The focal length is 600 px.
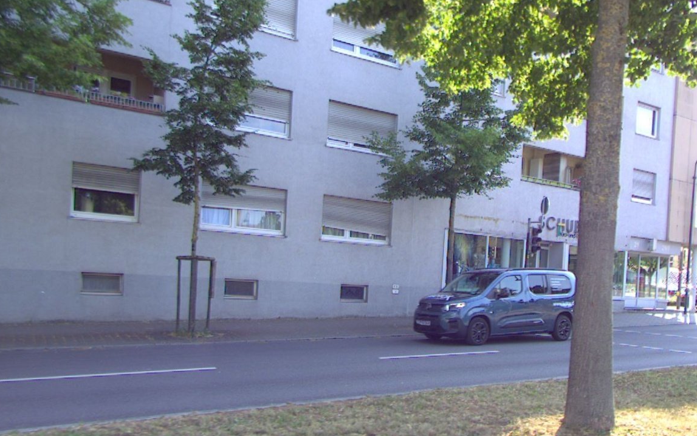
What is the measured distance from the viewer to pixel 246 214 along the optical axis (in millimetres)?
17469

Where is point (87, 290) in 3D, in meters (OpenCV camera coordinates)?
(-6.46, 1.76, 15.09)

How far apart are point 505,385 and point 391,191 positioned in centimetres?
988

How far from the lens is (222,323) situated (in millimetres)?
15446

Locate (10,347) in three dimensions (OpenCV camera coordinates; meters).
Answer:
(-6.23, 2.30, 11.20)

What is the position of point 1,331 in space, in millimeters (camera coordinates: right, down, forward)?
(-7225, 2280, 12715)

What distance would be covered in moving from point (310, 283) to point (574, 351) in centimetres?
1331

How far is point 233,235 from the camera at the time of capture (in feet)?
55.4

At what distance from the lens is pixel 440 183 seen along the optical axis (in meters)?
20.3

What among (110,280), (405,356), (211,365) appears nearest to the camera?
(211,365)

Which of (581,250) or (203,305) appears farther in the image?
(203,305)

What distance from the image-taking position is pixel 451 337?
561 inches

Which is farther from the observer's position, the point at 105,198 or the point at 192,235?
the point at 105,198

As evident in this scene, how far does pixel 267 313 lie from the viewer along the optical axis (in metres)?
17.2

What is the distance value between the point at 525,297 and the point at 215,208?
8.74m

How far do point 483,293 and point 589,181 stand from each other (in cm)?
921

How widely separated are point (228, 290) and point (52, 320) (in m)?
4.40

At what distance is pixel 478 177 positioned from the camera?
1853 centimetres

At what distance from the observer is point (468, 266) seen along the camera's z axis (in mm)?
21682

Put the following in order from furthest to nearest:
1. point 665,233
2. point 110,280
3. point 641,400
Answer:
point 665,233 → point 110,280 → point 641,400

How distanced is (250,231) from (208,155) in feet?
9.42

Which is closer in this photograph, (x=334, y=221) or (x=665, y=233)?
(x=334, y=221)

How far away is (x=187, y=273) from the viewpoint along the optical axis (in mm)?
16316
